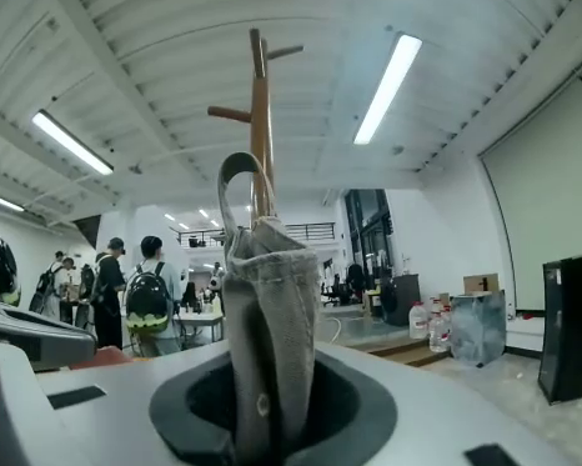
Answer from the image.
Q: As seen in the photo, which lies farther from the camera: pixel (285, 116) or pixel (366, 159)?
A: Pixel (366, 159).
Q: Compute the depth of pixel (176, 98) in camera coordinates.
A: Around 1.69 m.
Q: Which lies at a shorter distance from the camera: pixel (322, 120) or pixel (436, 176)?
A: Pixel (322, 120).
